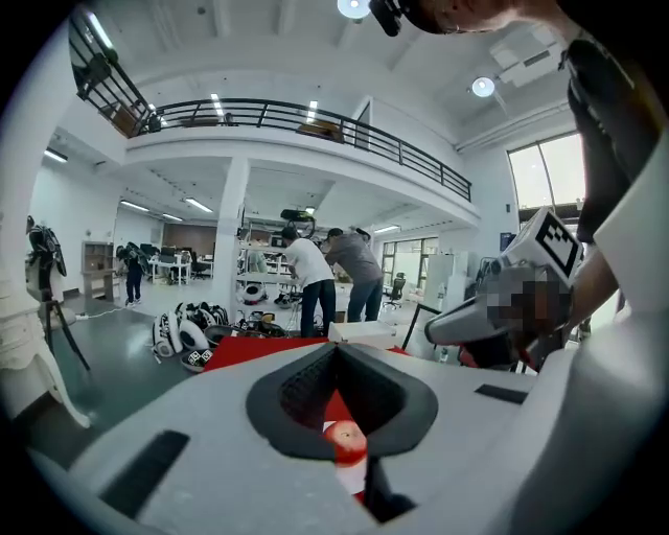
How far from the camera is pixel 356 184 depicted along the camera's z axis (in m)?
2.43

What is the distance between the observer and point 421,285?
529.4cm

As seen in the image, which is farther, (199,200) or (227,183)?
(199,200)

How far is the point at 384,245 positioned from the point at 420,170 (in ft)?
11.85

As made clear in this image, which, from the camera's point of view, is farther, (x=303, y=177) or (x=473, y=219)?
(x=473, y=219)

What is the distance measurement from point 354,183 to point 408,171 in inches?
41.23

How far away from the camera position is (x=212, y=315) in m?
1.49

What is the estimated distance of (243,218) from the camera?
6.278 feet

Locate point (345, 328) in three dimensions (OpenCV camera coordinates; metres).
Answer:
(0.043, 0.248, 0.597)

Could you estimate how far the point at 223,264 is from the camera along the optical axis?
1.79m

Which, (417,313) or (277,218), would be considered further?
(277,218)

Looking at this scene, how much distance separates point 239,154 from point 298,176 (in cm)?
124.0

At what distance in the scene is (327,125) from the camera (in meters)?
2.22

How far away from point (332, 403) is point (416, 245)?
6.29m

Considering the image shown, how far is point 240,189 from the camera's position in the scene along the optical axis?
1815 mm

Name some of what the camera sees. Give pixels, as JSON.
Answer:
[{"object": "apple", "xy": [345, 440]}, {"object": "plate", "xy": [354, 475]}]

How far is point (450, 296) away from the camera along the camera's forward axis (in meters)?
3.64

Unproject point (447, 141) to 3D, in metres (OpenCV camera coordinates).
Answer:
(3.400, -3.742, 3.393)
